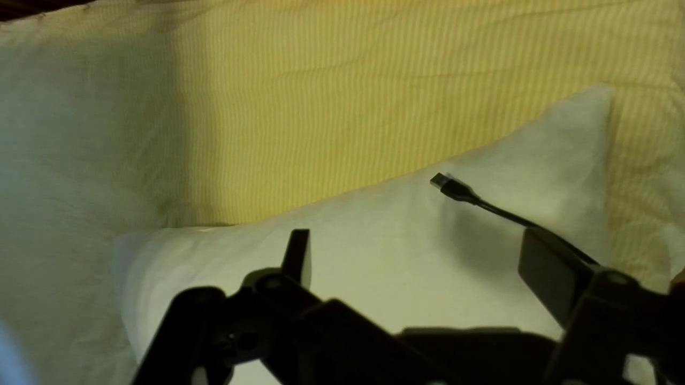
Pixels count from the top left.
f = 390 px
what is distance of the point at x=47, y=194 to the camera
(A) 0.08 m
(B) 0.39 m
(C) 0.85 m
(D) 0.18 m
C
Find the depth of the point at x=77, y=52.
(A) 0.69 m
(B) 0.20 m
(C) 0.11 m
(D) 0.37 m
A
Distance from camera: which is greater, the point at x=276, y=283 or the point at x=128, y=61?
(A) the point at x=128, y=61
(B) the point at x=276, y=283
A
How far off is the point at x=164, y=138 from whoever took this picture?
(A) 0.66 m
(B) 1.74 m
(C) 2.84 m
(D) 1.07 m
A
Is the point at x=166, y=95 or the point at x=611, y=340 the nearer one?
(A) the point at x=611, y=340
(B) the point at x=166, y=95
A
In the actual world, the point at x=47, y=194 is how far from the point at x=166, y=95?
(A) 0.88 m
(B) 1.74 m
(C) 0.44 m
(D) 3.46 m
C
